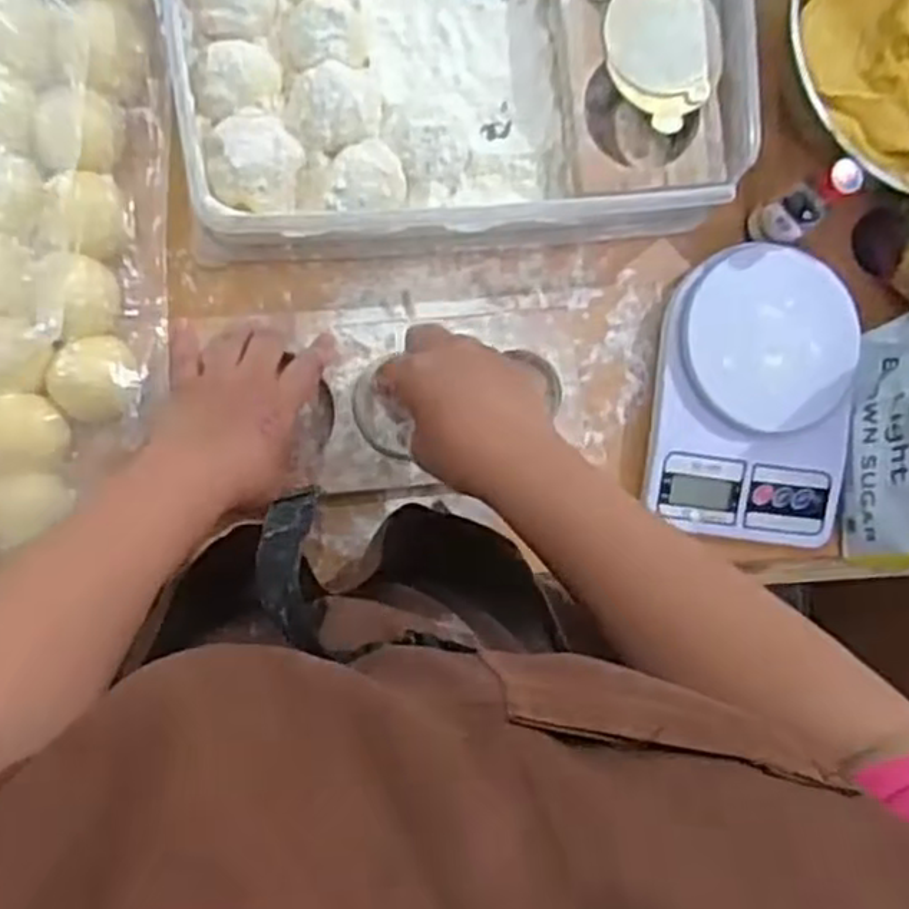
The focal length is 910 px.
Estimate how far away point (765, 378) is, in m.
0.601
